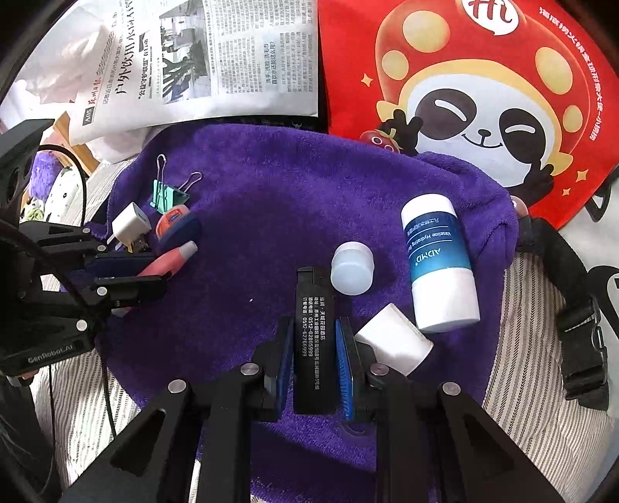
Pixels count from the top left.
Query: If you cut the photo in half but wanted to keep the blue-and-white Vaseline tube, which half would you throw away, right or left?
Result: left
Query: Turned upside down by a half turn, would the image show the blue-and-white Vaseline tube in its right half?
Result: no
